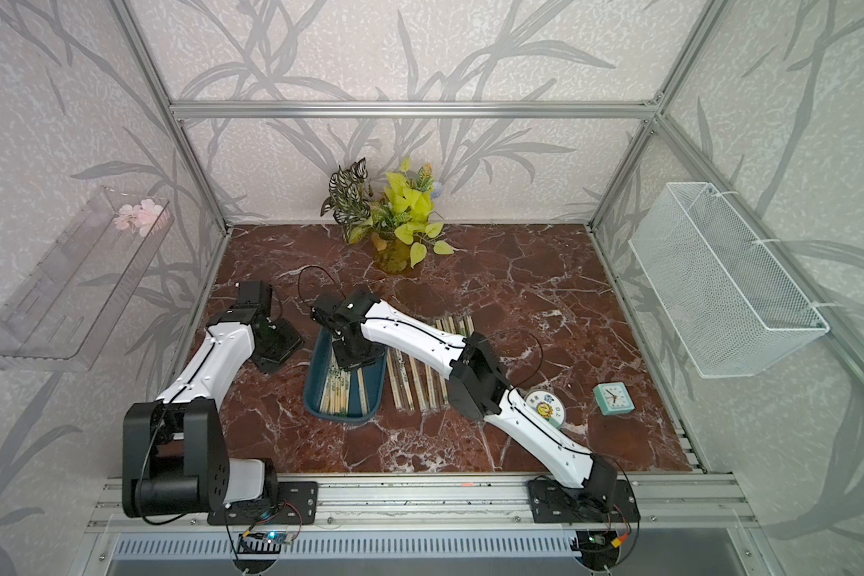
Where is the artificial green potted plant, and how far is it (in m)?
(397, 221), 0.929 m
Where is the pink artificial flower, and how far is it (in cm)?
(148, 218), 77.0 cm
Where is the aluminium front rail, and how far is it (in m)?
(491, 504), 0.761 m
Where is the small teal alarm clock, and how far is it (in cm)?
(613, 398), 86.1 cm
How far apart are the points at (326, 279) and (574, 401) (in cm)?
68.3
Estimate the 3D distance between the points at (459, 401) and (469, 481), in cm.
26.8
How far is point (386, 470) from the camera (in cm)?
79.2
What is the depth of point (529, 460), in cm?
67.9
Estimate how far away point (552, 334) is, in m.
0.990
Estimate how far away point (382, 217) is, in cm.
94.7
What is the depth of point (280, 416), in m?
0.860
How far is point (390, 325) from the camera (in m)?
0.670
